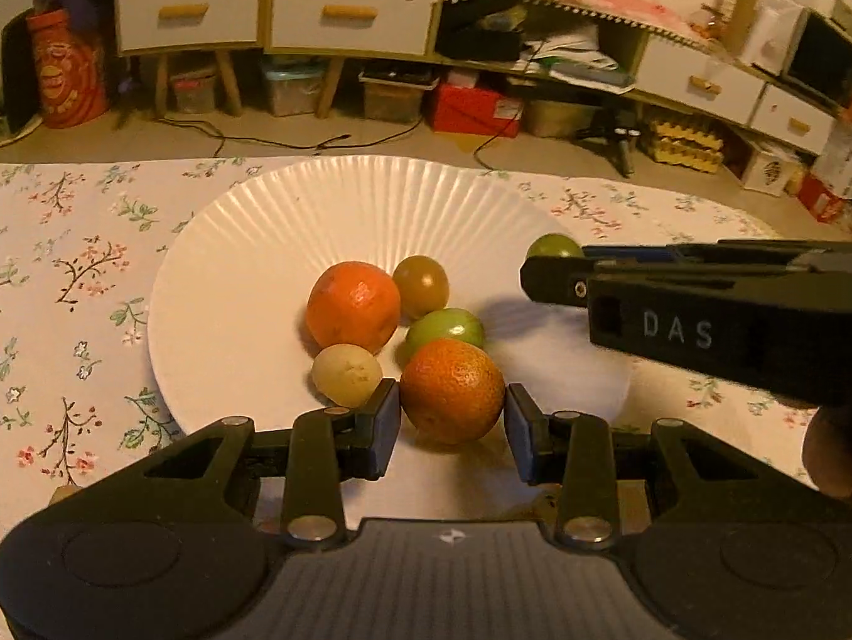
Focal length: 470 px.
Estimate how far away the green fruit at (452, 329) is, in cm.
20.1
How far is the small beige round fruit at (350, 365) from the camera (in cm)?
18.0
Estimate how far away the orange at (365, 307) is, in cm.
19.7
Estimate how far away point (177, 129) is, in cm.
95.9
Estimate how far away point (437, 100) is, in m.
1.089
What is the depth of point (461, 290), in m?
0.244
